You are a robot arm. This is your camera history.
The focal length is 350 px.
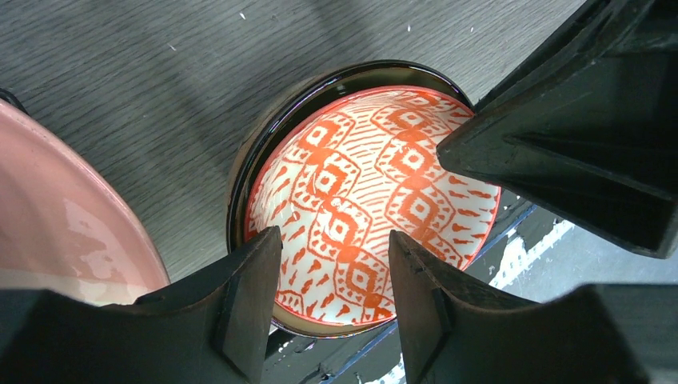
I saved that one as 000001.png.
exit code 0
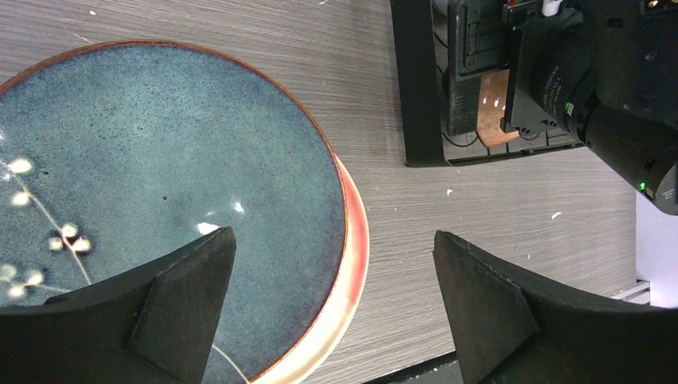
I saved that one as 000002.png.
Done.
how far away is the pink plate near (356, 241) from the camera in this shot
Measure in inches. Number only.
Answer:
10.7
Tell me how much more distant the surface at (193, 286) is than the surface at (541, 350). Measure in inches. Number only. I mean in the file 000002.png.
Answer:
1.4
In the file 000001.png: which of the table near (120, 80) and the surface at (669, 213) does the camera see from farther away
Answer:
table near (120, 80)
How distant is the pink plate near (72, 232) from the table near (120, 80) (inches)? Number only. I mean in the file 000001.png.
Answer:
2.8
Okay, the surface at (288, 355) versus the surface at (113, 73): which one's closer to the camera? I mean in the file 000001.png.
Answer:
surface at (113, 73)
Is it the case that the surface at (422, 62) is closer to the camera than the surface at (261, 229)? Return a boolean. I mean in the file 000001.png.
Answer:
False
